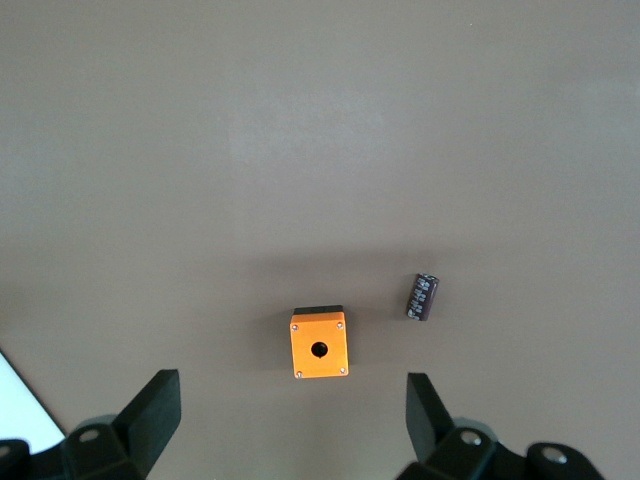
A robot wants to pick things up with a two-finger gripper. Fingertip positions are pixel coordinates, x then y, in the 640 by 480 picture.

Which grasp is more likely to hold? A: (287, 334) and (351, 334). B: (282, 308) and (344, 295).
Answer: A

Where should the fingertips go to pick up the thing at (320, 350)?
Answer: [[288, 342], [352, 337]]

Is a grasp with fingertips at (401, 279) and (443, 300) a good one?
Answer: Yes

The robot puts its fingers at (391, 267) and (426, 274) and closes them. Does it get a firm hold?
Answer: No

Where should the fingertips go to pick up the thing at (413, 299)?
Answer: [[404, 290], [436, 299]]

